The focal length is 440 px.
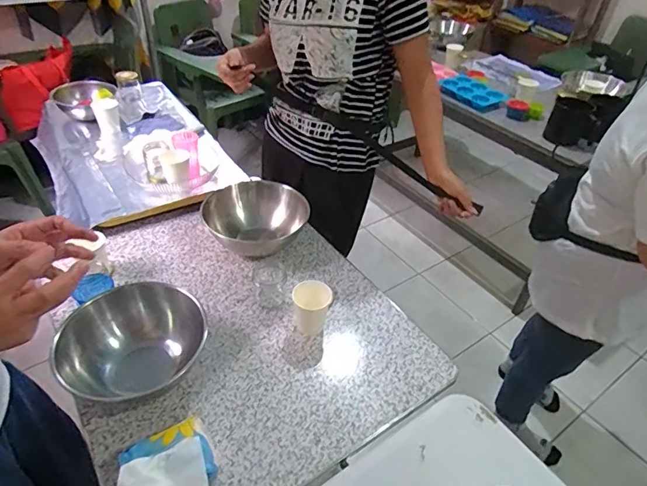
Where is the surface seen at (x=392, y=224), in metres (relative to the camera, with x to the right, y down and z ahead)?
(0.335, -0.092, 2.143)

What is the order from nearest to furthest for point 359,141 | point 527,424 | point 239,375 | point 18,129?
1. point 239,375
2. point 359,141
3. point 527,424
4. point 18,129

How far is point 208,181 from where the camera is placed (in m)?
1.09

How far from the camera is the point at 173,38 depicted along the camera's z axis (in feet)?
7.57

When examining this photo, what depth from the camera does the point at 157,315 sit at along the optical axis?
77.2 centimetres

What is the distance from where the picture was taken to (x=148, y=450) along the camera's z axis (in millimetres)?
624

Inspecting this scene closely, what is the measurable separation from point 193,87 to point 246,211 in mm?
1386

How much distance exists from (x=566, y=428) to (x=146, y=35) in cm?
239.0

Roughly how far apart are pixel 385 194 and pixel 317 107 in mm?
1382

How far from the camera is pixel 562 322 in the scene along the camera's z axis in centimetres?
104.0

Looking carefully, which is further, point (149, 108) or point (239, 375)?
point (149, 108)

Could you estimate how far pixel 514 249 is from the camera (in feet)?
6.91

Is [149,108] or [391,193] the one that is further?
[391,193]

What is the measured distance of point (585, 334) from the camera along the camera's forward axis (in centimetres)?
100.6

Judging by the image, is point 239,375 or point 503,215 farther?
point 503,215

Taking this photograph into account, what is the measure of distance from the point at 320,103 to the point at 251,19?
172.3 centimetres

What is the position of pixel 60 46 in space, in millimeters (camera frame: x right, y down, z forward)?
(-1072, -801, 1803)

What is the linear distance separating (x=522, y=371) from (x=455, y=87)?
1.05m

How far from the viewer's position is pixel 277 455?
67.7cm

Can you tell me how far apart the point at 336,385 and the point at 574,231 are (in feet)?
1.98

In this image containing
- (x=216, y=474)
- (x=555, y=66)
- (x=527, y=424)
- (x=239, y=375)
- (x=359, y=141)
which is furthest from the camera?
(x=555, y=66)

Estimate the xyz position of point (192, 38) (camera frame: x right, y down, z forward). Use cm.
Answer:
(-63.5, -99.2, 214.2)

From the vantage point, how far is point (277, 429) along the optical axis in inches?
27.89
